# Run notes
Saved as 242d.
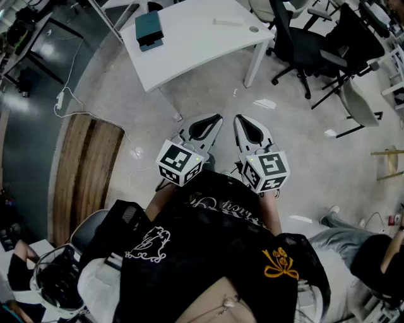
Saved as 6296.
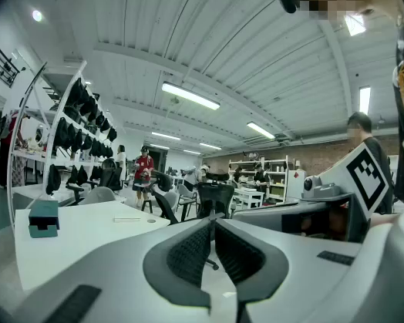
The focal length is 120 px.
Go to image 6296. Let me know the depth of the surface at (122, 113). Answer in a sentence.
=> The scene depth at the surface at (122, 113) is 3.77 m.
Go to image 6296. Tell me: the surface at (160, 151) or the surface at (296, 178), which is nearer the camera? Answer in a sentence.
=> Of the surface at (160, 151) and the surface at (296, 178), the shallower in depth is the surface at (296, 178).
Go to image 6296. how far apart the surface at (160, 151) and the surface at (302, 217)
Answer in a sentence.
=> As the crow flies, the surface at (160, 151) to the surface at (302, 217) is 5.15 m.
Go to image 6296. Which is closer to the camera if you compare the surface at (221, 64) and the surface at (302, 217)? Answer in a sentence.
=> In the depth comparison of the surface at (221, 64) and the surface at (302, 217), the closer one is the surface at (302, 217).
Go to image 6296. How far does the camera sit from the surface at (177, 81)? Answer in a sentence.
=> The surface at (177, 81) appears at a camera distance of 2.16 m.
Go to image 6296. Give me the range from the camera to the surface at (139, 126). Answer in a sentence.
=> The surface at (139, 126) has a depth from the camera of 4.61 m.
